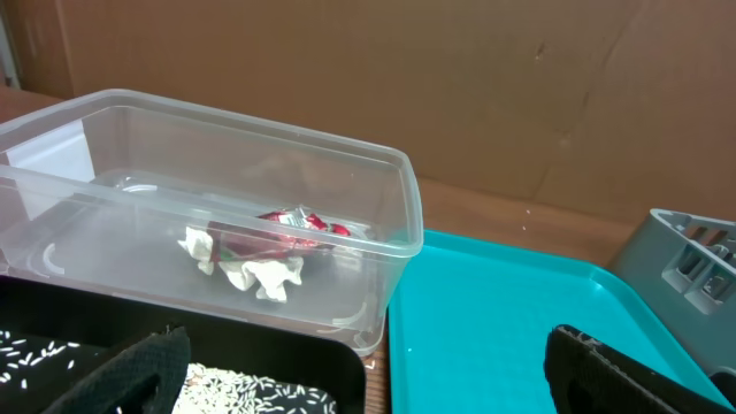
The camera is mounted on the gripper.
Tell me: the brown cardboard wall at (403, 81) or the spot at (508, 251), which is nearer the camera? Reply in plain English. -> The spot at (508, 251), I think.
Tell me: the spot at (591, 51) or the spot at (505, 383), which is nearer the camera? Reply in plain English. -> The spot at (505, 383), I think.
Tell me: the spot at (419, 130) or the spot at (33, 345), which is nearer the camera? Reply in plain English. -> The spot at (33, 345), I think.
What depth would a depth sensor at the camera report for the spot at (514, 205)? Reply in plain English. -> Depth: 0.620 m.
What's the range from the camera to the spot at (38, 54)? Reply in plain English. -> The depth is 0.579 m.
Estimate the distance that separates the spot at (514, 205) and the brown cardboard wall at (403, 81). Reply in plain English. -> I get 0.273 m.
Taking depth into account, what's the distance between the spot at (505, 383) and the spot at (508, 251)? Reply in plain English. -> 0.191 m or so.
